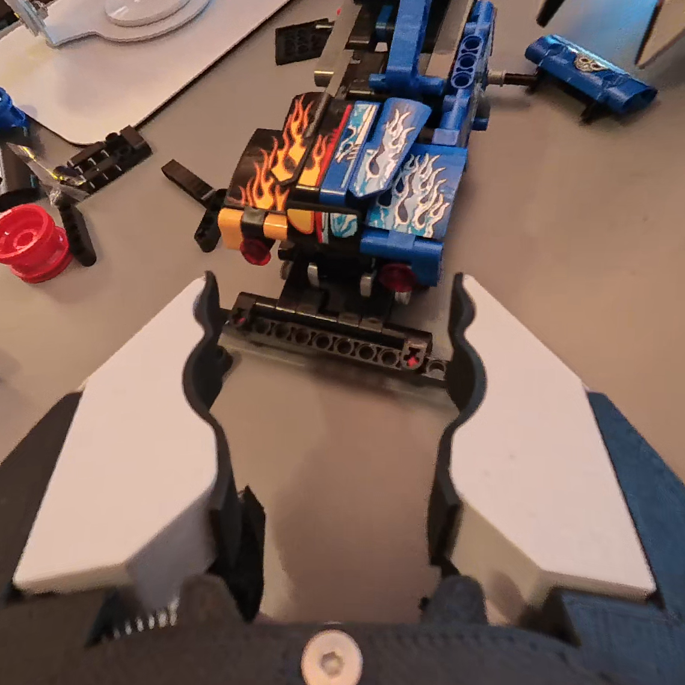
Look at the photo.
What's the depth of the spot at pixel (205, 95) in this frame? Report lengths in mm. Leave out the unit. 270
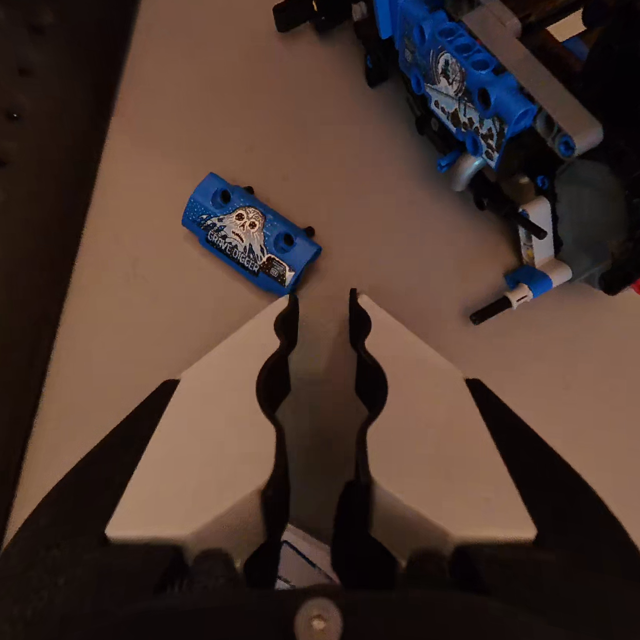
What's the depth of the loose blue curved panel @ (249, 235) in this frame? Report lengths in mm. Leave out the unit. 162
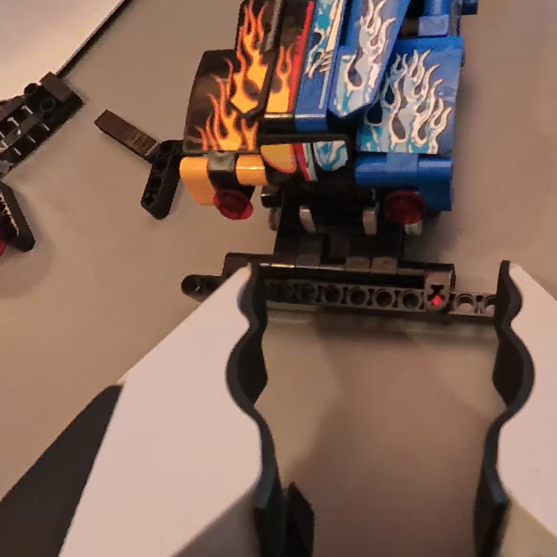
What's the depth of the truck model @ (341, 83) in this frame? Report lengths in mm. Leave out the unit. 124
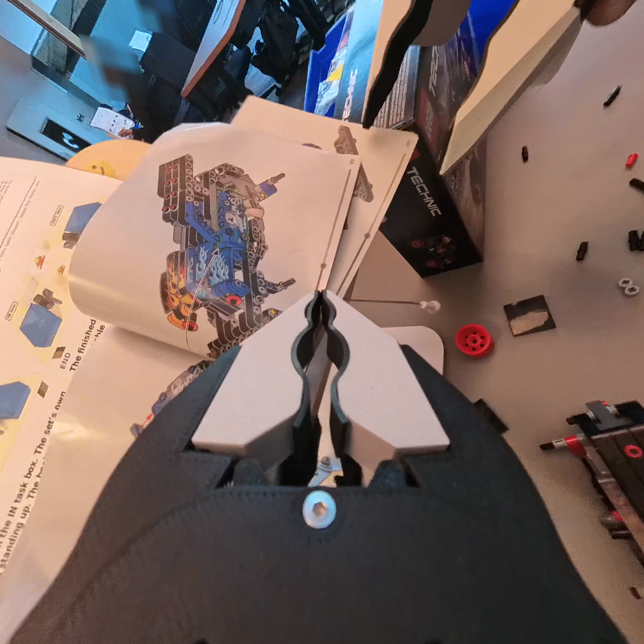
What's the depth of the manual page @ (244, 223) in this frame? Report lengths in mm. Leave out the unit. 159
